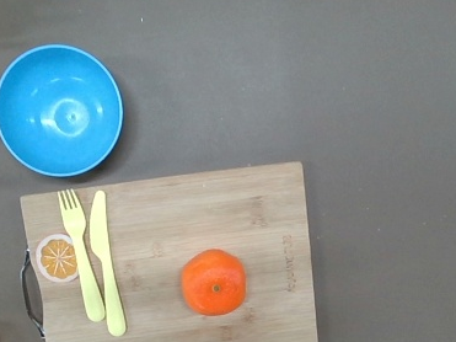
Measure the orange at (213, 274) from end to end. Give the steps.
Actual span ≈ 7.3 cm
Endpoints: (213, 249), (213, 315)
Span in the image = 315 − 249 = 66 px
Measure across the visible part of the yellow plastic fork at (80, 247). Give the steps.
Actual span ≈ 15.8 cm
Endpoints: (66, 189), (99, 320)
Span in the image = √((99 − 66)² + (320 − 189)²) = 135 px
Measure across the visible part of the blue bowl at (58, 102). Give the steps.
Actual span ≈ 13.5 cm
Endpoints: (58, 46), (58, 176)
Span in the image = 176 − 46 = 130 px
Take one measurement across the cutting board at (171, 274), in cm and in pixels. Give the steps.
Actual span ≈ 32.1 cm
Endpoints: (40, 290), (309, 259)
Span in the image = √((309 − 40)² + (290 − 259)²) = 271 px
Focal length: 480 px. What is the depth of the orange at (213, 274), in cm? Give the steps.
Distance from the camera = focal length × actual span / span in the image = 480 × 7.3 / 66 = 53.1 cm
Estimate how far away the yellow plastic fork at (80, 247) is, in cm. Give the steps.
Distance from the camera = focal length × actual span / span in the image = 480 × 15.8 / 135 = 56.2 cm
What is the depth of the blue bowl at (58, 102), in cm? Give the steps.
Distance from the camera = focal length × actual span / span in the image = 480 × 13.5 / 130 = 49.8 cm
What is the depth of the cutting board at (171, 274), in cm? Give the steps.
Distance from the camera = focal length × actual span / span in the image = 480 × 32.1 / 271 = 56.9 cm
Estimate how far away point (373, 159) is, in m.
0.557
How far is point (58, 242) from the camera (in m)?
0.552
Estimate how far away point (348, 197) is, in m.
0.564
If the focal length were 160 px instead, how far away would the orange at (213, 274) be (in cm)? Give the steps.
Distance from the camera = focal length × actual span / span in the image = 160 × 7.3 / 66 = 17.7 cm
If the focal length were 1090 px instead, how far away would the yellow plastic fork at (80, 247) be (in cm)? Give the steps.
Distance from the camera = focal length × actual span / span in the image = 1090 × 15.8 / 135 = 127.6 cm
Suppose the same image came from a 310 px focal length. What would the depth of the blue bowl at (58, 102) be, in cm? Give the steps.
Distance from the camera = focal length × actual span / span in the image = 310 × 13.5 / 130 = 32.2 cm
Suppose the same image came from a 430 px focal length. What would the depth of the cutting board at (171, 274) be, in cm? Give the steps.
Distance from the camera = focal length × actual span / span in the image = 430 × 32.1 / 271 = 50.9 cm
